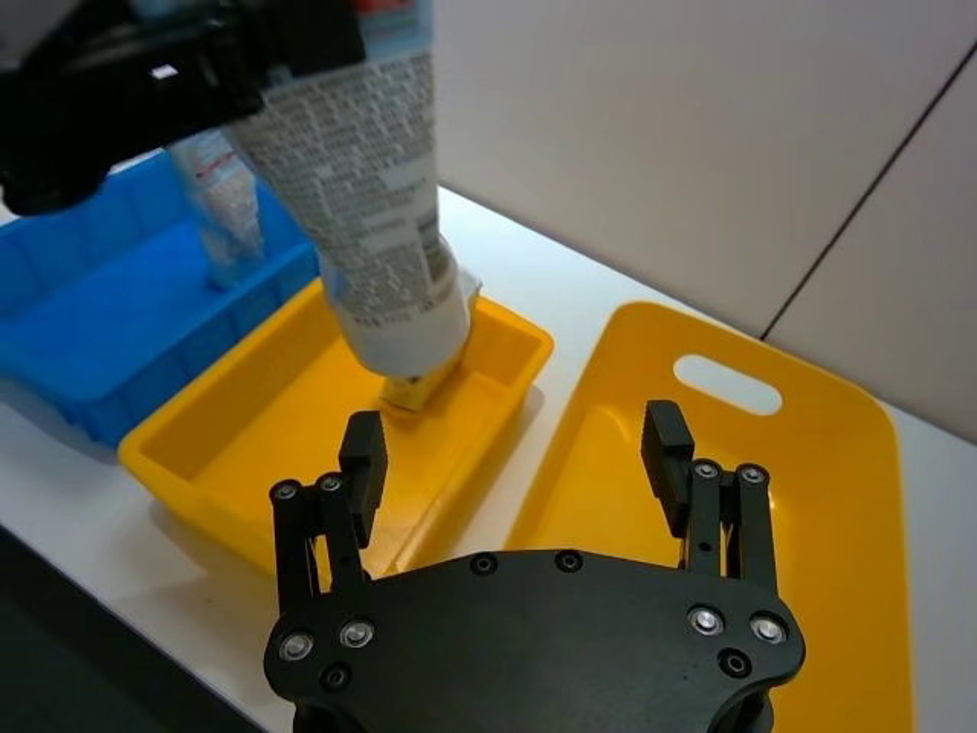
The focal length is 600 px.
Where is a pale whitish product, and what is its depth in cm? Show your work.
Position in the image: (219, 182)
Edge pixels: (196, 216), (255, 197)
Apparent size = √((255 - 196)² + (216 - 197)²) = 62 px
True size ≈ 4.7 cm
Depth = focal length · true size / apparent size = 600 · 4.7 / 62 = 45.5 cm
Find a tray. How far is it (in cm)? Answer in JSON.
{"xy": [829, 454], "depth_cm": 43.9}
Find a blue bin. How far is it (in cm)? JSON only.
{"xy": [113, 313], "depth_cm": 49.1}
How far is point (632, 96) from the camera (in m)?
0.517
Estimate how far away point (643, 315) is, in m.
0.430
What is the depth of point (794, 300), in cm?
56.5
